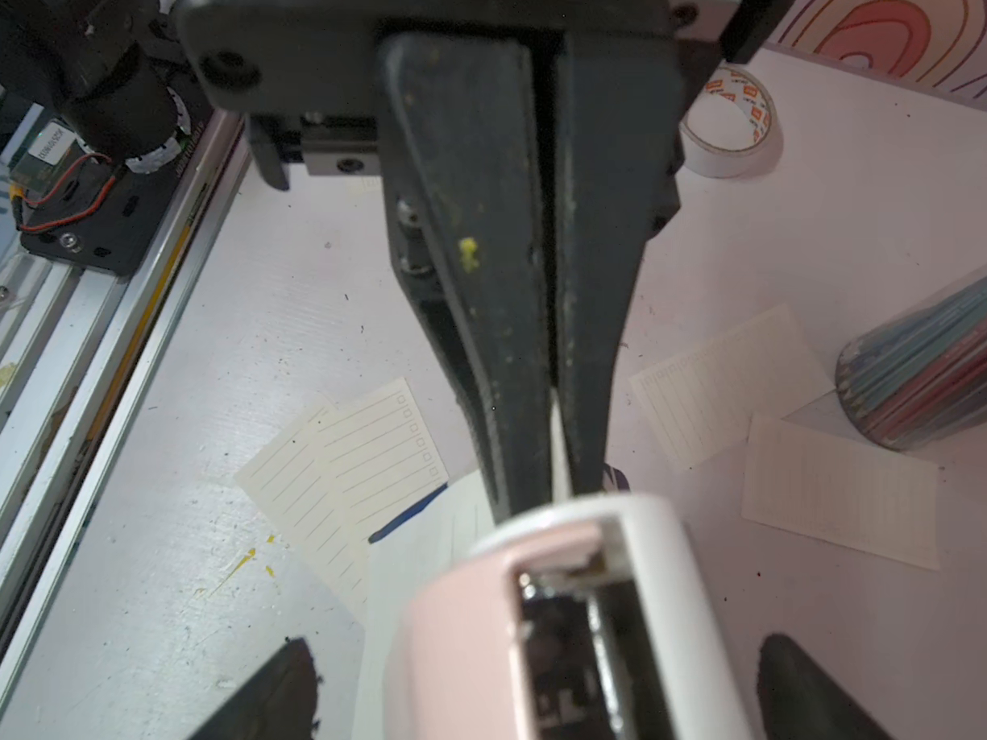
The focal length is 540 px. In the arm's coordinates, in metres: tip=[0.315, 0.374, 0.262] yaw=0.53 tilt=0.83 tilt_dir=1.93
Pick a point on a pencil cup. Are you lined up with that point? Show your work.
Pencil cup: pixel (968, 361)
Where the gripper would land if lowered straight down: (471, 596)
Offset right in the image ~ 0.270 m
Offset up in the image ~ 0.120 m
Image right, in the arm's axes = (cos(yaw), sin(yaw)) = (cos(0.53), sin(0.53)) = (0.863, 0.506)
Image up, in the arm's axes = (-sin(yaw), cos(yaw)) = (-0.506, 0.863)
Move = offset right * image right + offset up * image up = 0.270 * (0.863, 0.506) + 0.120 * (-0.506, 0.863) = (0.172, 0.240) m
Goal = tip + move = (0.315, 0.374) + (0.172, 0.240) = (0.487, 0.614) m
Distance to move = sqrt(0.172**2 + 0.240**2) = 0.295 m
Lined up (within 0.02 m)? 0.295 >= 0.02, so no
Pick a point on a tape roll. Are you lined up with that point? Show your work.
Tape roll: pixel (722, 156)
Where the gripper would land if lowered straight down: (471, 596)
Offset right in the image ~ 0.182 m
Offset up in the image ~ 0.305 m
Image right, in the arm's axes = (cos(yaw), sin(yaw)) = (cos(0.53), sin(0.53)) = (0.863, 0.506)
Image up, in the arm's axes = (-sin(yaw), cos(yaw)) = (-0.506, 0.863)
Move = offset right * image right + offset up * image up = 0.182 * (0.863, 0.506) + 0.305 * (-0.506, 0.863) = (0.003, 0.355) m
Goal = tip + move = (0.315, 0.374) + (0.003, 0.355) = (0.318, 0.729) m
Distance to move = sqrt(0.003**2 + 0.355**2) = 0.355 m
Lined up (within 0.02 m)? 0.355 >= 0.02, so no
